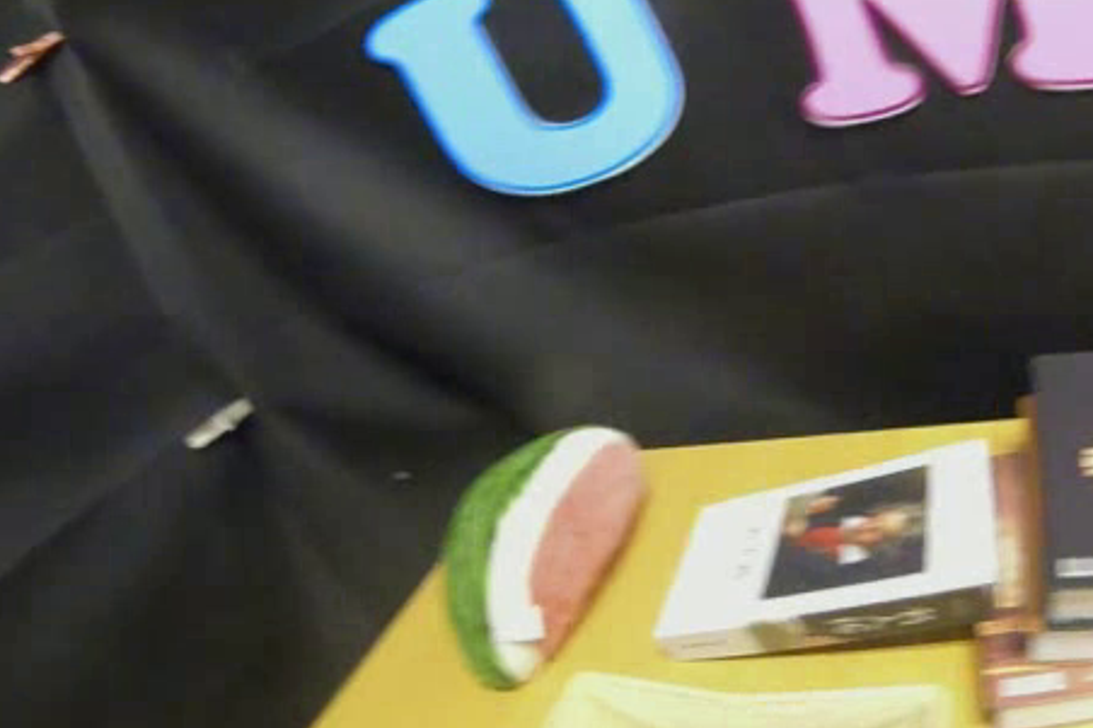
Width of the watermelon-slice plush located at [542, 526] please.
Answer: 14.3 cm
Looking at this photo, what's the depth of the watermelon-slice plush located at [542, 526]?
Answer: 65.2 cm
